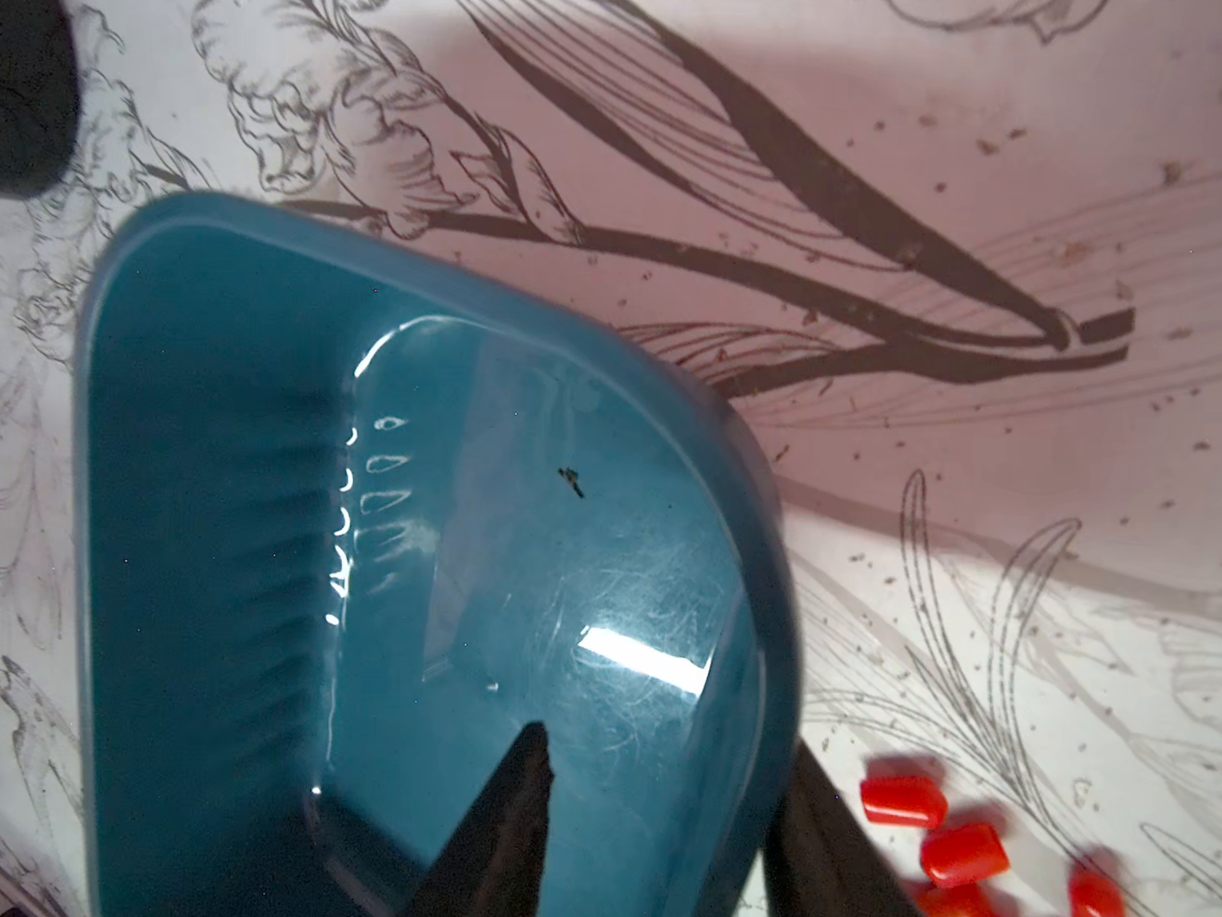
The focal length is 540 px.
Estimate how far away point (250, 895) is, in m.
0.190
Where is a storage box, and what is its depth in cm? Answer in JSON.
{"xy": [149, 492], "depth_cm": 14.5}
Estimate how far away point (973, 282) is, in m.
0.113
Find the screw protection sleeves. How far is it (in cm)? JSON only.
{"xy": [963, 853], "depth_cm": 12.6}
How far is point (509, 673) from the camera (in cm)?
16.9
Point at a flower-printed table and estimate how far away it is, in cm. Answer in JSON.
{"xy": [1063, 225], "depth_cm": 10.6}
